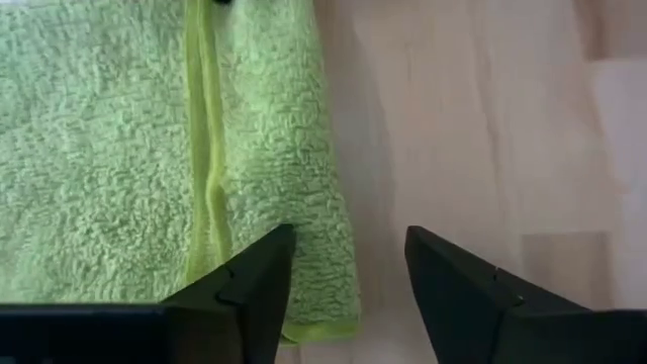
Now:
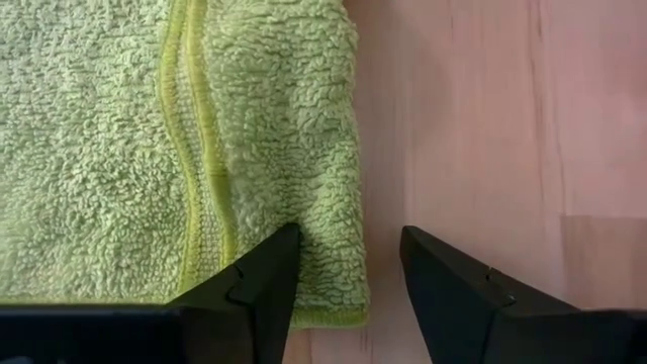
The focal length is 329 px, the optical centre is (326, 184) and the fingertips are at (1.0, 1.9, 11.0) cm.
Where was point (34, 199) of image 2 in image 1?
[43, 253]
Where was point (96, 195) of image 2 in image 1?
[99, 243]
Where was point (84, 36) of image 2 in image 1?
[78, 101]
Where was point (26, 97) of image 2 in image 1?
[30, 161]
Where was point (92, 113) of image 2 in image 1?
[91, 169]
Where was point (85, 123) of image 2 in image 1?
[85, 179]
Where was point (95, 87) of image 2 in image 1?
[92, 145]
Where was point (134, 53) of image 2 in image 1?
[126, 111]
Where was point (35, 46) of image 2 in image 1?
[35, 113]
